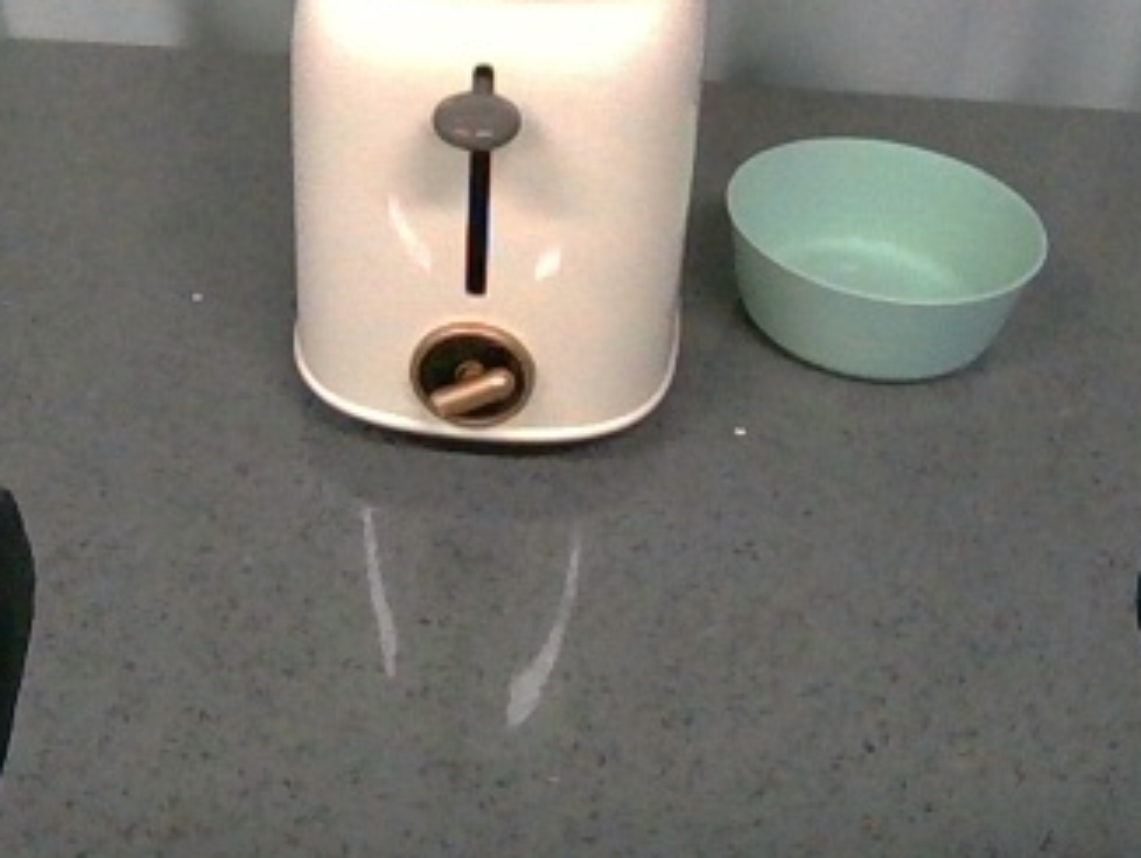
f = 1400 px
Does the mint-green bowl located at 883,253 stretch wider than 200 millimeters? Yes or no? No
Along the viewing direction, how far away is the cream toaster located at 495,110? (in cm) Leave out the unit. 38.3
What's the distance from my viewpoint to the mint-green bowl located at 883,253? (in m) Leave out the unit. 0.589
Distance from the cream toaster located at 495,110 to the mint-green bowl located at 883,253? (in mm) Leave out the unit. 271
